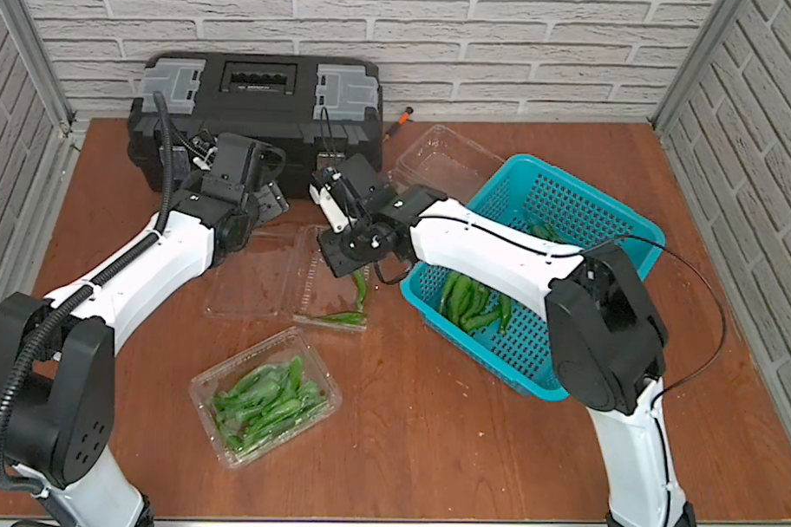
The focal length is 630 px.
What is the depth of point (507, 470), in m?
0.830
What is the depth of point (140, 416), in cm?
88.1
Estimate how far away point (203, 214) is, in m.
0.647
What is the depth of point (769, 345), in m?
0.972
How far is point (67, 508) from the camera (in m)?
0.553
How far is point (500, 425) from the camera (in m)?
0.866
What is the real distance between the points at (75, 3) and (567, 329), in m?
0.949
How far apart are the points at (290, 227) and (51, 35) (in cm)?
56.3
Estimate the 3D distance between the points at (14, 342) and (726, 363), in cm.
94.9
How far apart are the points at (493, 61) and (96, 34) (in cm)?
72.9
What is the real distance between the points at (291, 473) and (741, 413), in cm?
63.3
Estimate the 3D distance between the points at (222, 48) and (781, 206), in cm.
94.2
